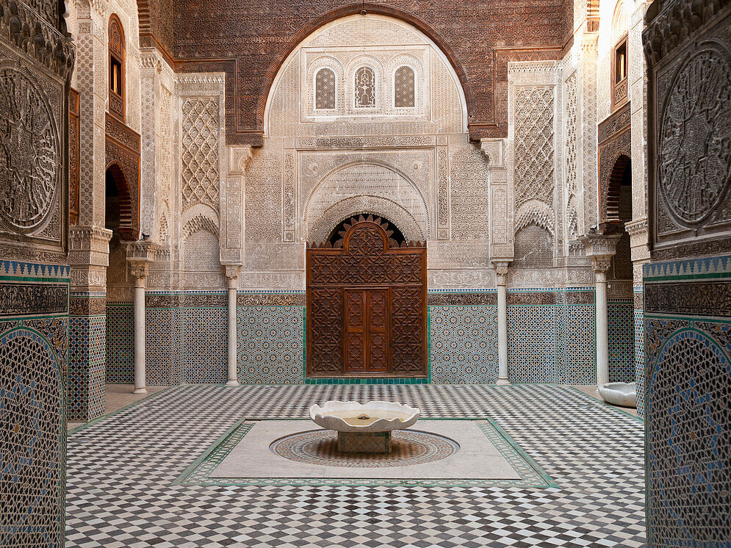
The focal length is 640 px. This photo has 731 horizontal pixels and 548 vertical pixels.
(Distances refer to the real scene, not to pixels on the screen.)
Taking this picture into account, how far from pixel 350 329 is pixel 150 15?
4639mm

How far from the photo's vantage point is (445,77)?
8.72m

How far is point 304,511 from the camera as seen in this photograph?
3.49 m

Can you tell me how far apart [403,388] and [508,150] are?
11.1ft

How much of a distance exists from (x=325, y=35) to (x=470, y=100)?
2.19 meters

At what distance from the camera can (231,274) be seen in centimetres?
846

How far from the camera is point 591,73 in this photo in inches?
300

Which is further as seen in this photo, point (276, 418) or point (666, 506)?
point (276, 418)

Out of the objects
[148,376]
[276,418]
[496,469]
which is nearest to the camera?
[496,469]

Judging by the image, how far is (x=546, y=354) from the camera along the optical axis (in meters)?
8.41

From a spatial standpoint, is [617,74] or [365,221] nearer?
[617,74]

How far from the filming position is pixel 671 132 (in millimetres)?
2124

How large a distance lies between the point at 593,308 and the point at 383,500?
5.34 m

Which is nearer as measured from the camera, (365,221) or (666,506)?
(666,506)

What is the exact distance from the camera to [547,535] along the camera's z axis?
10.3 ft

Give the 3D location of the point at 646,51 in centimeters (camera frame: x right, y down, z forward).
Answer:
(98, -78, 227)

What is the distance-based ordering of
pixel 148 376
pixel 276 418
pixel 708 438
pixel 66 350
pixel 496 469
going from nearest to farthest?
1. pixel 708 438
2. pixel 66 350
3. pixel 496 469
4. pixel 276 418
5. pixel 148 376

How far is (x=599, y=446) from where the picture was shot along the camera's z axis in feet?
16.3

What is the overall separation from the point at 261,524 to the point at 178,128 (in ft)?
21.4

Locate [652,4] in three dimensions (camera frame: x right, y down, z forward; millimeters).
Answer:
(984, -925, 2232)

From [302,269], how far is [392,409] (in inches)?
140

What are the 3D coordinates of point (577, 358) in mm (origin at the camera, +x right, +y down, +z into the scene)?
(2694, 1072, 8273)

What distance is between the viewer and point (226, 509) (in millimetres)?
3521
